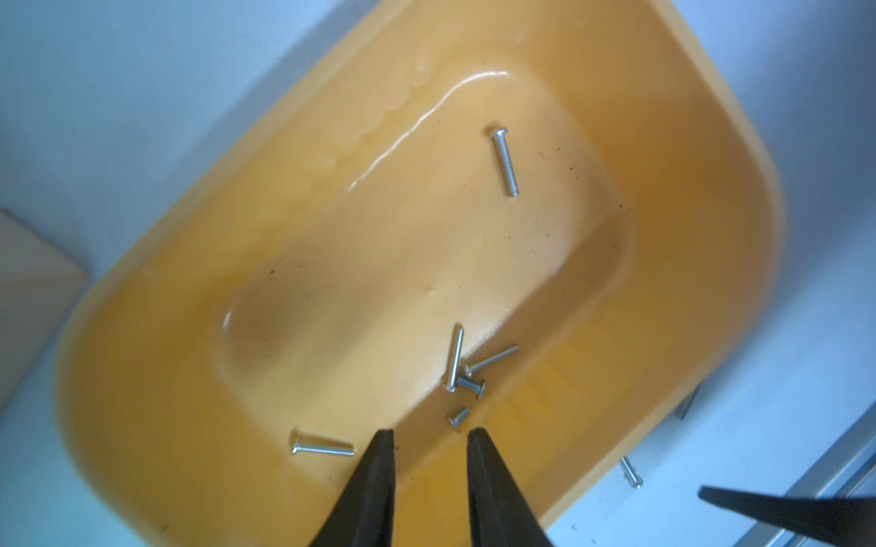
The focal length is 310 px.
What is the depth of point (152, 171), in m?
0.16
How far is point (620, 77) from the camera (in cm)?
12.8
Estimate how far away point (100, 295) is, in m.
0.10
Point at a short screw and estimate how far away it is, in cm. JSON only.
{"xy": [299, 447], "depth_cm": 16.7}
